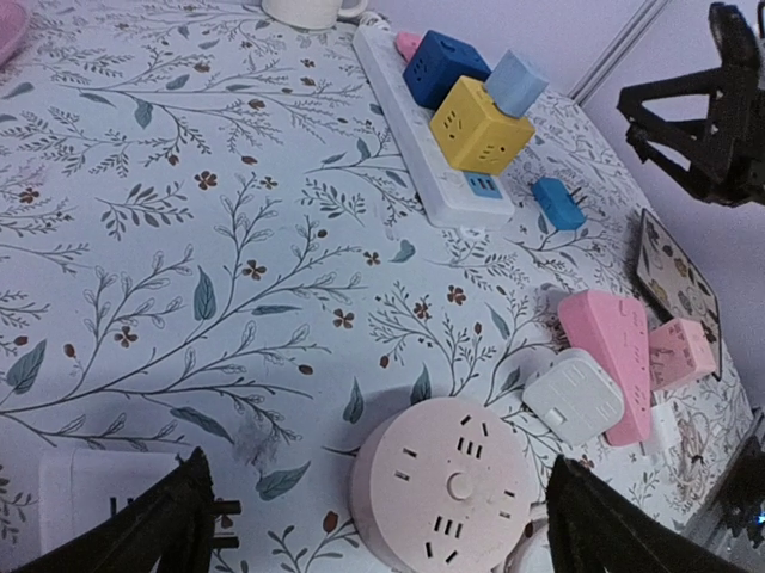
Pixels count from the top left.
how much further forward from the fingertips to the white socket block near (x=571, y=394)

approximately 0.127 m

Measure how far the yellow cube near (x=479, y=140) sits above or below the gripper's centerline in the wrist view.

up: 0.057 m

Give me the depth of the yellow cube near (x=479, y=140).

approximately 0.303 m

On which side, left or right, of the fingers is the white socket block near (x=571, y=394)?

right

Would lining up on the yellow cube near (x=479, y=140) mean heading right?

yes

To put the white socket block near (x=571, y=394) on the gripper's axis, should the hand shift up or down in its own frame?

down

